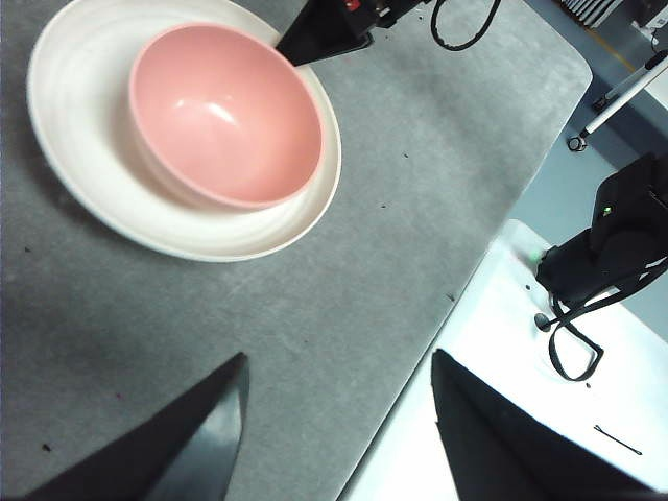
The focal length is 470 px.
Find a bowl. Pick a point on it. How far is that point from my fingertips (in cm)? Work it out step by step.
Where the fingertips would meet: pixel (345, 365), depth ~ 12.3 cm
Bowl: pixel (224, 116), depth ~ 39.2 cm
Forward = object depth - fingertip depth = 39.2 - 12.3 = 26.9 cm
Right of the fingertips ~ -9.7 cm
Down from the fingertips ~ -14.1 cm
Total distance = sqrt(forward**2 + right**2 + down**2) = sqrt(26.9**2 + (-9.7)**2 + (-14.1)**2) = 31.9 cm
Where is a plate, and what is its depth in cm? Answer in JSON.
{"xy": [95, 177], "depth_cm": 31.5}
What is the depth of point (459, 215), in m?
0.495
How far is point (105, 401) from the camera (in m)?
0.282
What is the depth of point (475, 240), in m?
0.486
